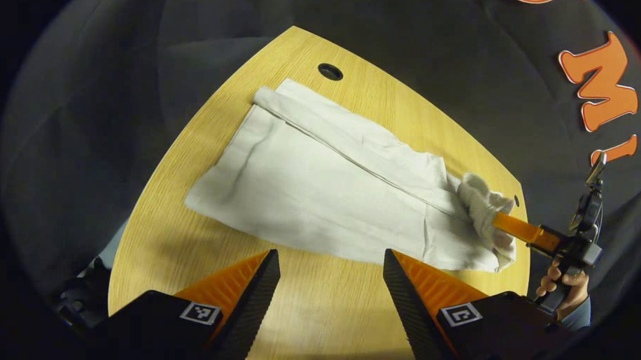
Question: Of the point at (370, 298) and the point at (502, 177), which lies nearer to the camera? Answer in a sentence.
Answer: Depth-wise, of the point at (370, 298) and the point at (502, 177), the nearer is the point at (370, 298).

Question: How far back from the lens is the point at (458, 198), in millimeters? Answer in a sentence.
Answer: From the viewpoint of this photo, the point at (458, 198) is 410 millimeters away.

Question: Of the two, the point at (171, 159) and the point at (262, 101), which is closest to the camera? Answer in a sentence.
Answer: Measured from the camera, the closer of the point at (171, 159) and the point at (262, 101) is the point at (171, 159).

Question: Distance from camera to the point at (373, 214) minus distance to the point at (238, 154): what is it, in millimeters? Answer in a sentence.
Answer: Behind the point at (238, 154), at a greater camera distance, sits the point at (373, 214), by 54 millimeters.

Question: dist the point at (238, 154) to the point at (370, 298), in millimeters? Answer in a sentence.
Answer: The distance of the point at (238, 154) from the point at (370, 298) is about 262 millimeters.

